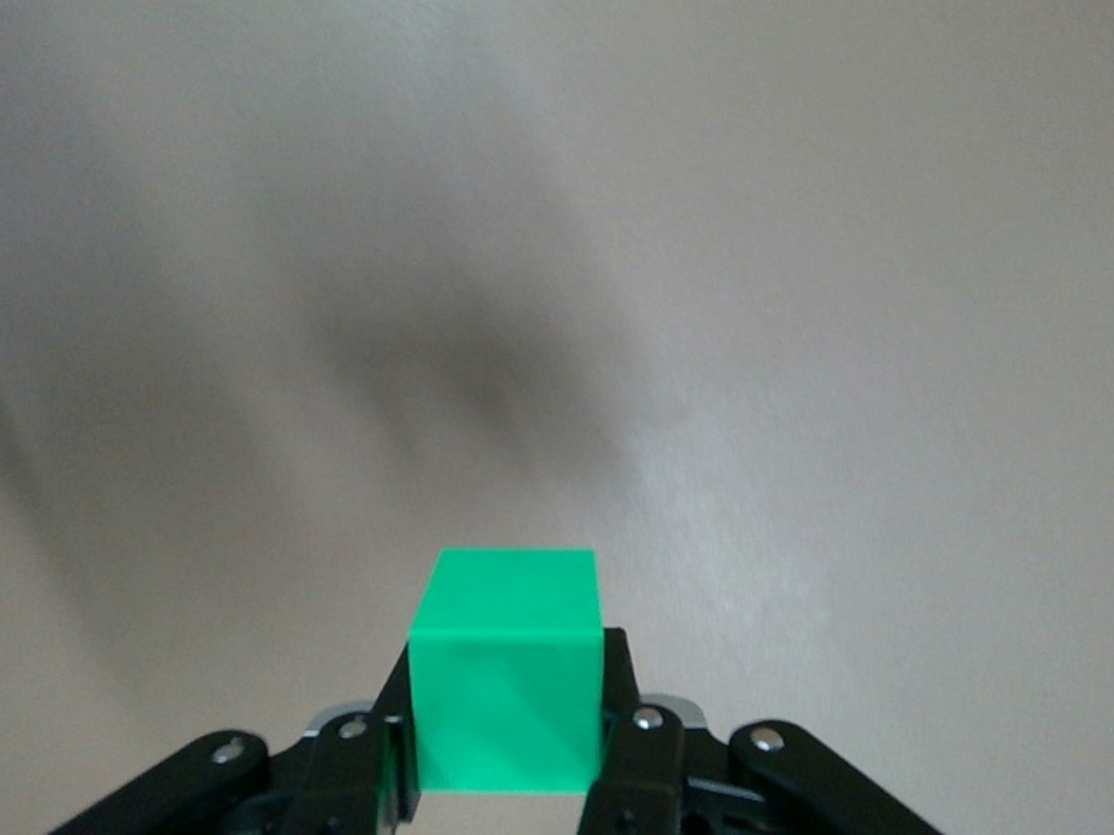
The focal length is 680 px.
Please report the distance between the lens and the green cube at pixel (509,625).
0.120 m
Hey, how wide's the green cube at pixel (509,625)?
0.033 m
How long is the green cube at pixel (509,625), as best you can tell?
0.049 m
